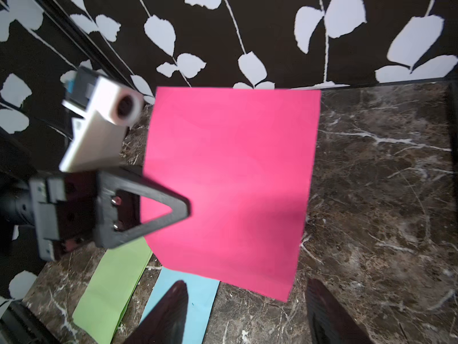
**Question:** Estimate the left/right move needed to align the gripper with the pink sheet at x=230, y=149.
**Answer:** 1 centimetre left

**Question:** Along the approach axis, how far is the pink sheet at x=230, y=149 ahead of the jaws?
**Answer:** 8 centimetres

